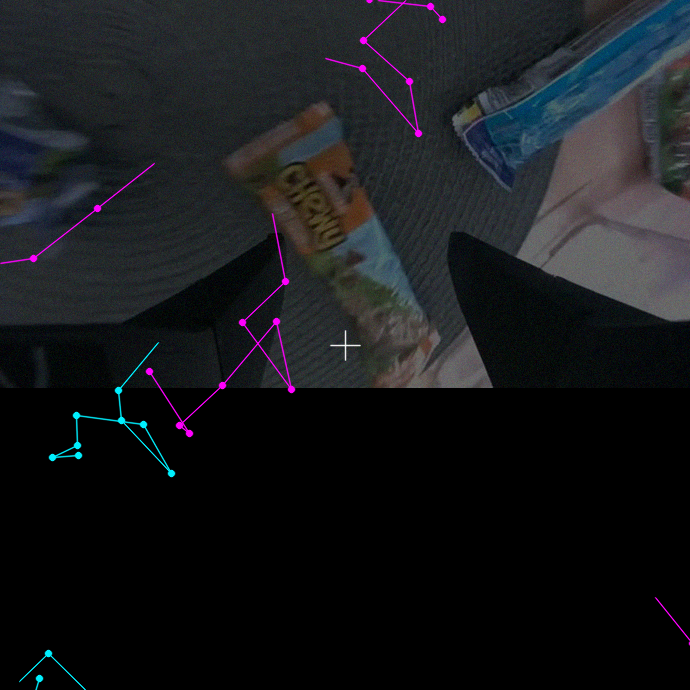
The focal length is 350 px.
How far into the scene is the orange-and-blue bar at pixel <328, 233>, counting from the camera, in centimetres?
About 12.7 centimeters
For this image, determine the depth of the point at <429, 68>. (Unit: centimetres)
About 13.9 centimeters
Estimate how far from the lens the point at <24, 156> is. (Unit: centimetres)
About 8.9 centimeters
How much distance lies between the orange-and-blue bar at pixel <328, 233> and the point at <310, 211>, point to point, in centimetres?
About 1.0 centimeters
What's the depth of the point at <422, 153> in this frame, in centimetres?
About 15.0 centimeters
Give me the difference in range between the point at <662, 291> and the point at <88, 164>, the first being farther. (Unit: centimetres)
About 14.5 centimeters
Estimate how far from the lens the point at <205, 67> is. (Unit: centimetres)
About 11.3 centimeters
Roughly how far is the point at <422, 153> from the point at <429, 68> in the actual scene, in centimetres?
About 3.4 centimeters
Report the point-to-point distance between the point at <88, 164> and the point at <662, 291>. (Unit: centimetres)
About 35.6 centimeters
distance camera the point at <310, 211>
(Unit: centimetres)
About 12.5 centimeters
